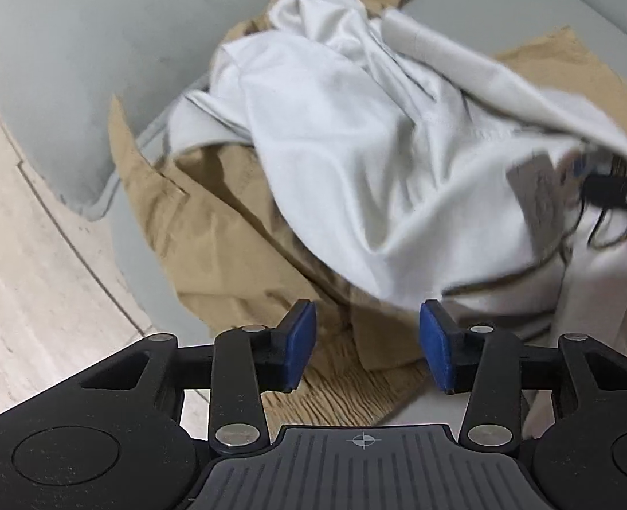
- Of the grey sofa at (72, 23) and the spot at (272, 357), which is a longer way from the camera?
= grey sofa at (72, 23)
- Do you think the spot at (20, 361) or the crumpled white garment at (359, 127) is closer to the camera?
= crumpled white garment at (359, 127)
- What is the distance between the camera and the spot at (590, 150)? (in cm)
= 16.9
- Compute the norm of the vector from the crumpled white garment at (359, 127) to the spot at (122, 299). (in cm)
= 62.5
